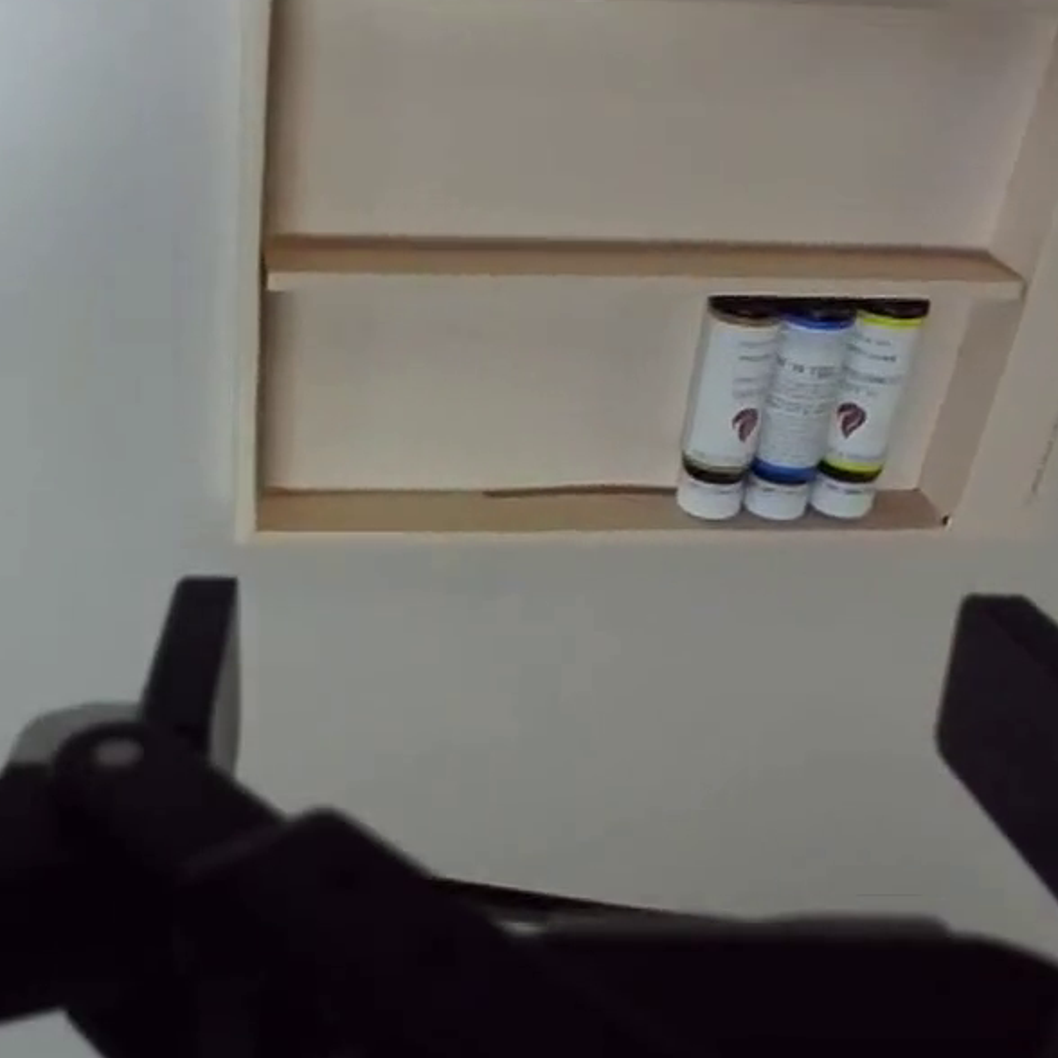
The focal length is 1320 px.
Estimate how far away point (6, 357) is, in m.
0.416
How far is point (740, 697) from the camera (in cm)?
52.0
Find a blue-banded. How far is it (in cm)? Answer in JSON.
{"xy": [803, 396], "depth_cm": 42.9}
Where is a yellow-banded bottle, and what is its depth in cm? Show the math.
Pixel: (873, 400)
Edges: (834, 517), (895, 300)
Span in pixels = √((895 - 834)² + (517 - 300)²) = 225 px
Real span ≈ 7.8 cm
Distance from the camera = focal length · real span / span in pixels = 1320 · 7.8 / 225 = 45.8 cm
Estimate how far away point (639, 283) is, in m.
0.412
